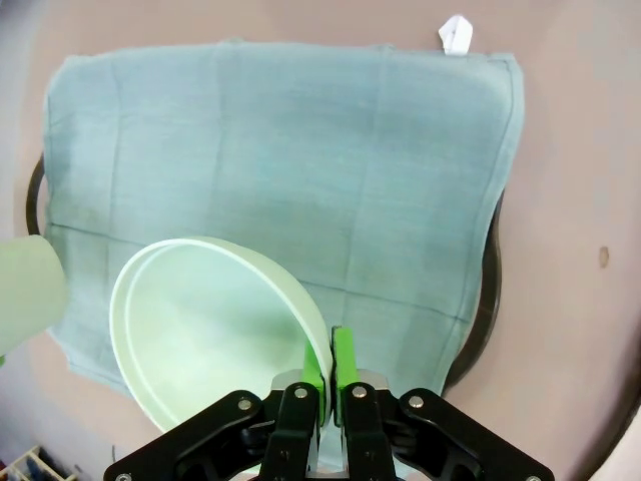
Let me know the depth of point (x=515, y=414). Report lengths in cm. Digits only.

24.3

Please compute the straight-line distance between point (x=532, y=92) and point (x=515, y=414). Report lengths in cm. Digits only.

24.2

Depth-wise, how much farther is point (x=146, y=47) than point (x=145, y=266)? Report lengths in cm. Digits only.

10.3

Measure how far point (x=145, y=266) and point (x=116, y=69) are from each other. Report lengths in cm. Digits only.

20.4

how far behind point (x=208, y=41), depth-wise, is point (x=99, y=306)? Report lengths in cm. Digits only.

6.7

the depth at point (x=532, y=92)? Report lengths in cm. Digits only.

20.0

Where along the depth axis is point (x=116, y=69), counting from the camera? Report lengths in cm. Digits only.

24.5

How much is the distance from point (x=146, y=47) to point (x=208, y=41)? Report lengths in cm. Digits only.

6.6

